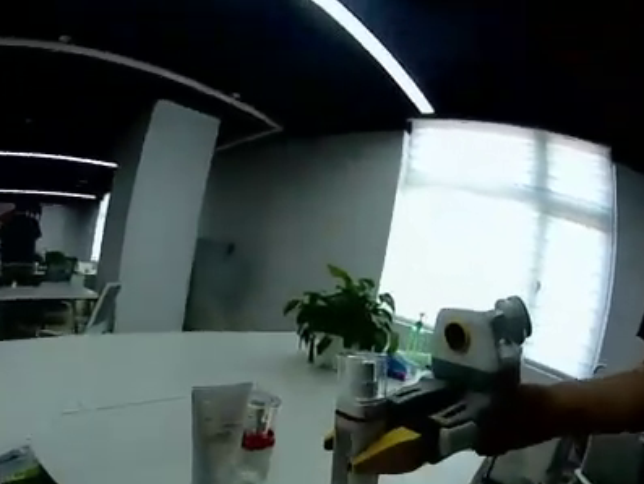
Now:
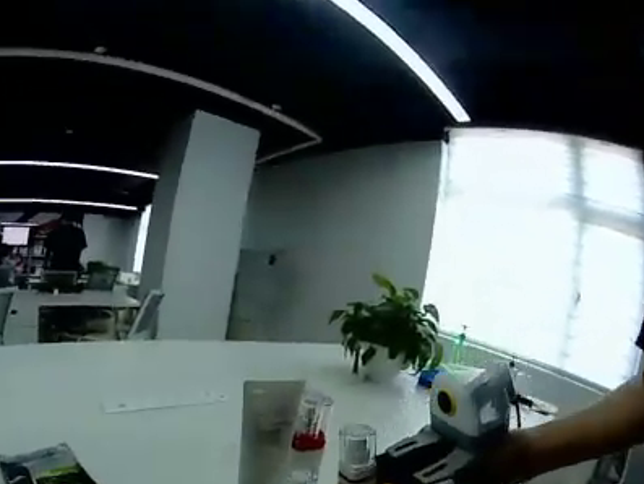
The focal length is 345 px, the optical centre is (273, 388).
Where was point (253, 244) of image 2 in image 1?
[211, 233]
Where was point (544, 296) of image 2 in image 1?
[502, 285]
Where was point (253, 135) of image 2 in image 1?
[213, 123]
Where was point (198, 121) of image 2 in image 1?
[159, 109]
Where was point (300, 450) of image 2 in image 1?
[250, 449]
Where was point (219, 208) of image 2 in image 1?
[177, 198]
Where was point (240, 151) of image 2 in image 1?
[200, 140]
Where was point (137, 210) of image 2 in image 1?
[95, 199]
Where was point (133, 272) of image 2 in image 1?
[91, 261]
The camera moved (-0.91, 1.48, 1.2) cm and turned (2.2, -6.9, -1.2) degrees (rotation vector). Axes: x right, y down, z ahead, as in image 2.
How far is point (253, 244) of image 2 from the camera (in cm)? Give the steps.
Match in image 1: (211, 233)
Lens distortion: too large to triangulate
Estimated depth ≈ 393.6 cm
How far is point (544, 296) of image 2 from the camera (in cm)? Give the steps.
Match in image 1: (502, 285)
Lens distortion: too large to triangulate
Estimated depth ≈ 173.2 cm
